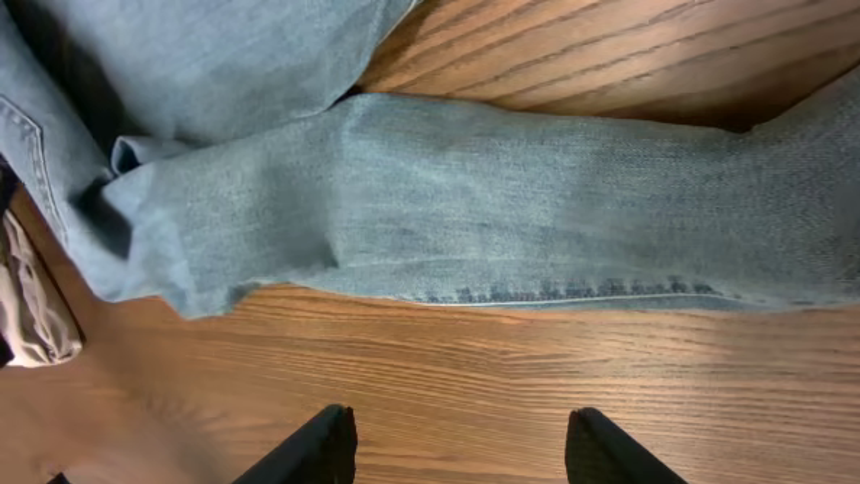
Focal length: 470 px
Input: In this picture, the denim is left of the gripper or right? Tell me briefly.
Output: Going by the photo, left.
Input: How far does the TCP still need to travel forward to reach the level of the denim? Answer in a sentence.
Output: The denim is 169 millimetres ahead.
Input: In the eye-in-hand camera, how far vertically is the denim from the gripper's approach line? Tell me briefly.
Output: 6 millimetres up in the wrist view.
